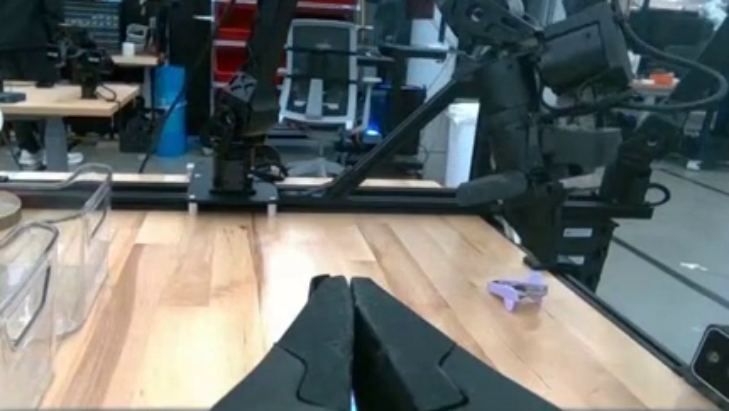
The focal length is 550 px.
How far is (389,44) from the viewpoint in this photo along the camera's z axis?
3514mm

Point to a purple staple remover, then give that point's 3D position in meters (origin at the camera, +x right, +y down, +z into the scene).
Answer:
[520, 291], at (0.151, 0.085, 0.558)

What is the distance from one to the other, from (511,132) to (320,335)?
1.602 ft

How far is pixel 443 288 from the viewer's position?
1.903ft

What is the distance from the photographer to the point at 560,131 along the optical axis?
521mm

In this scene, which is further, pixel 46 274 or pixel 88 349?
pixel 88 349

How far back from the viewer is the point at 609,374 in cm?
46.2

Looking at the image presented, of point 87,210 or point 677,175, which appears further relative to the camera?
point 677,175

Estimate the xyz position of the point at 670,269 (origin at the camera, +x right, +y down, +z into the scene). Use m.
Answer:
(1.495, 0.318, 2.865)

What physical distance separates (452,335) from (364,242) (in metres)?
0.212

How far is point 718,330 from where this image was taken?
0.439 metres

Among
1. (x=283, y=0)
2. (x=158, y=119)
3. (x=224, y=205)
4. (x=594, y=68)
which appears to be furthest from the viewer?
(x=158, y=119)

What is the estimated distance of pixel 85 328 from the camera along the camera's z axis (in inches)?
16.78

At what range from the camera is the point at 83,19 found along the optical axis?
3386 mm

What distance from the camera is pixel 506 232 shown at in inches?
30.13

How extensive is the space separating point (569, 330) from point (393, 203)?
337 millimetres

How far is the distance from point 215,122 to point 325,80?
2.859 m

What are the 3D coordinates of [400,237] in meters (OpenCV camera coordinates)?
(0.043, 0.041, 0.708)
